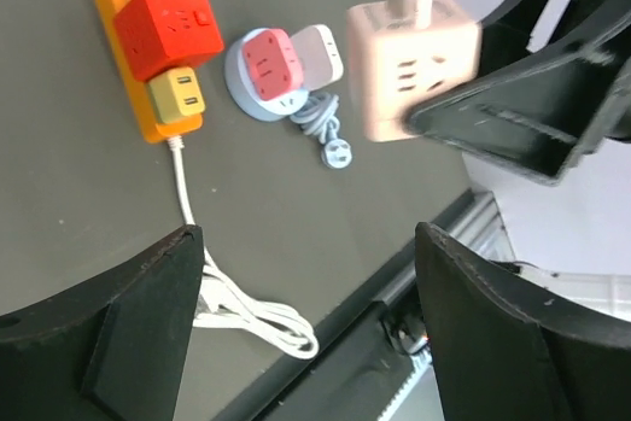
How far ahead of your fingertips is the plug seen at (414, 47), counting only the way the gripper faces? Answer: Roughly 103 mm
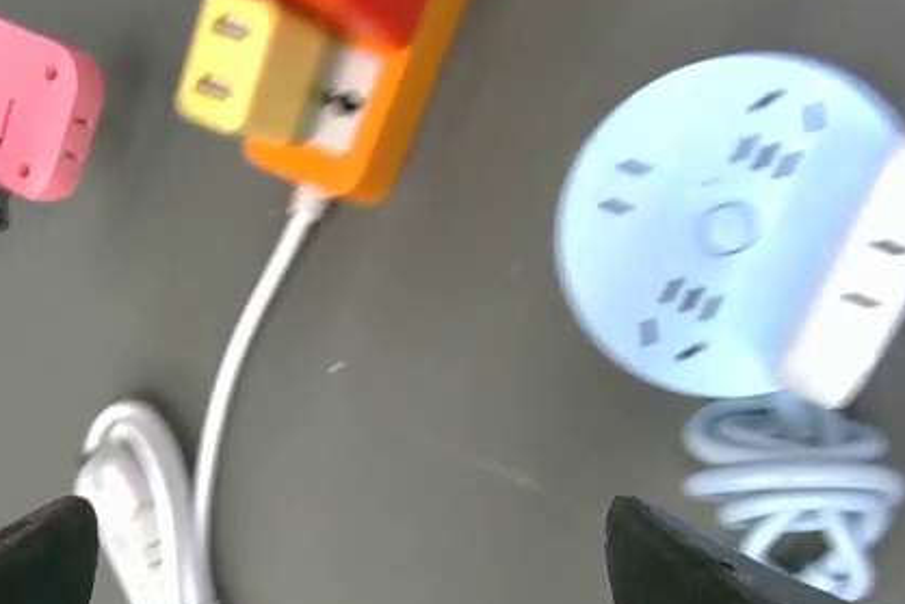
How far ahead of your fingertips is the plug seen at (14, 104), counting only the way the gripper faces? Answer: Roughly 186 mm
